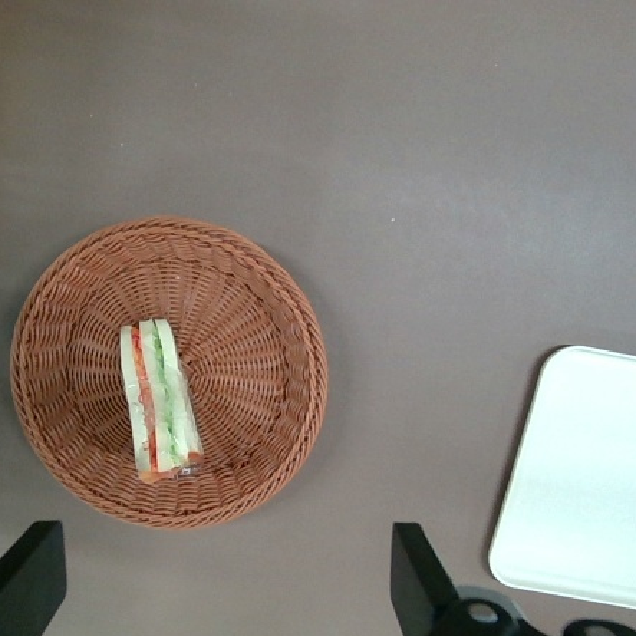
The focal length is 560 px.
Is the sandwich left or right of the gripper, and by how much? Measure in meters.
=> left: 0.084 m
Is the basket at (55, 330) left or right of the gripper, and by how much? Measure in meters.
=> left: 0.194 m
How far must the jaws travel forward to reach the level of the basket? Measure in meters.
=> ~0.375 m
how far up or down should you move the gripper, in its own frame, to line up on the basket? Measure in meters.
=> up: 0.011 m
